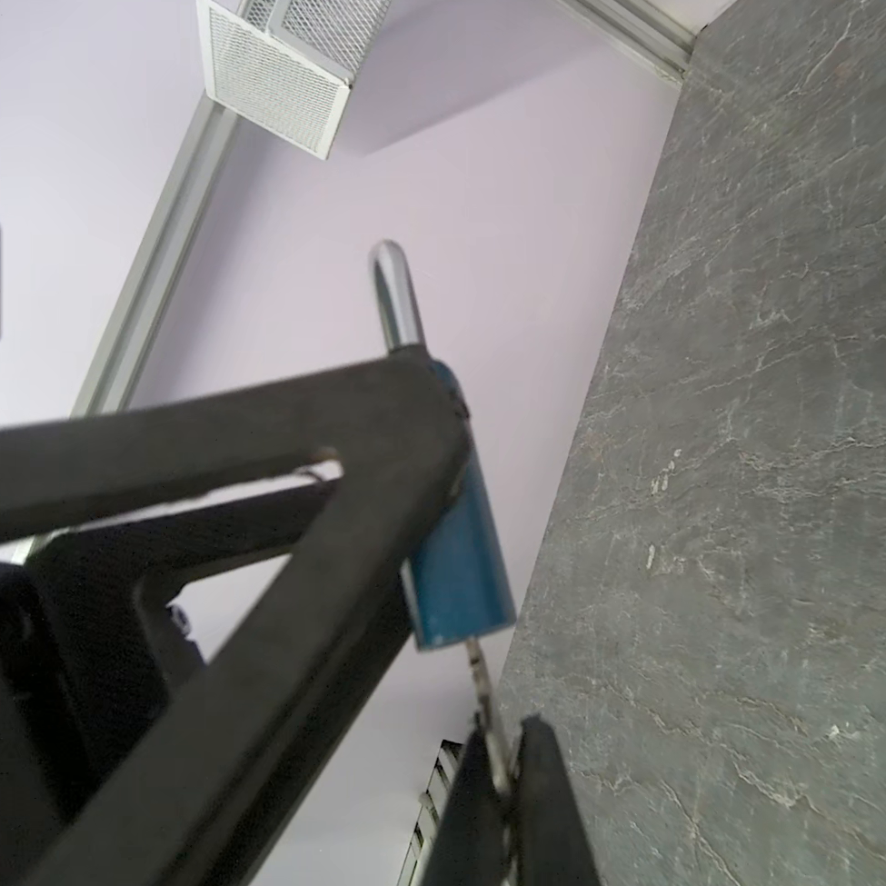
- Which horizontal and vertical shift centers the end effector on the padlock at pixel <464, 565>? (in mm) Positive means right and up.
= (-4, 36)
- From this vantage point, how far off is the padlock at pixel <464, 565>? (in mm)
= 78
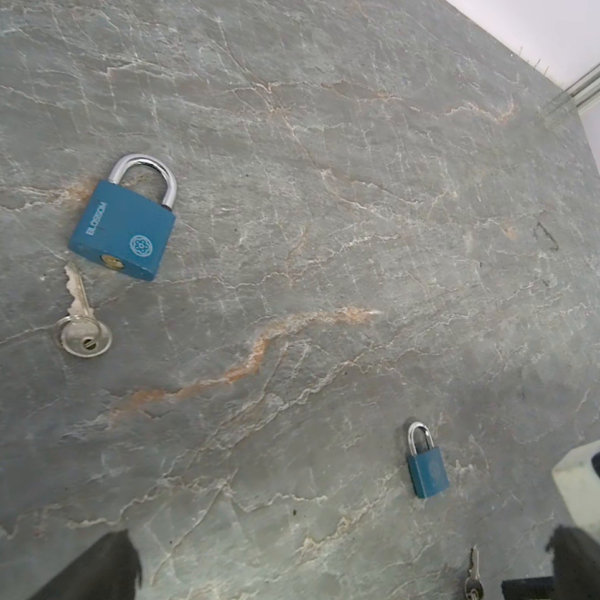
- Which horizontal and vertical shift centers the end effector on the blue padlock at pixel <123, 228>? (in mm) Count right and up as positive.
= (-97, 35)
- From this vantage point, how far off is the blue padlock at pixel <123, 228>? (in mm)
= 197
